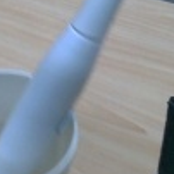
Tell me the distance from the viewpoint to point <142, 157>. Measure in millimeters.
approx. 290 millimeters
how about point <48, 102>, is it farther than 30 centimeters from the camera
no
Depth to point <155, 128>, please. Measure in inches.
approx. 12.3 inches
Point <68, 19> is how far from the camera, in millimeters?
approx. 408 millimeters
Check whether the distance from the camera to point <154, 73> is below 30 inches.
yes
